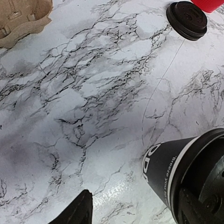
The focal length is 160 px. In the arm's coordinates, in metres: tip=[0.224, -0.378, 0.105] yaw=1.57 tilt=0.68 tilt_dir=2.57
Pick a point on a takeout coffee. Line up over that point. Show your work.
Takeout coffee: pixel (186, 161)
Spot straight below the gripper: (103, 169)
Error right in the picture ≈ 0.030 m
Error up in the picture ≈ 0.023 m
Picture right, in the arm's axes = (cos(yaw), sin(yaw)) = (cos(1.57), sin(1.57)) = (0.001, 1.000)
Picture up, in the arm's axes = (-sin(yaw), cos(yaw)) = (-1.000, 0.001)
Move = error right × picture right + error up × picture up = 0.030 × (0.001, 1.000) + 0.023 × (-1.000, 0.001) = (-0.023, 0.030) m
Target = tip + move = (0.224, -0.378) + (-0.023, 0.030) = (0.201, -0.348) m
Distance to move = √((-0.023)² + 0.030²) = 0.038 m
Already lined up (within 0.02 m)? 0.038 ≥ 0.02, so no
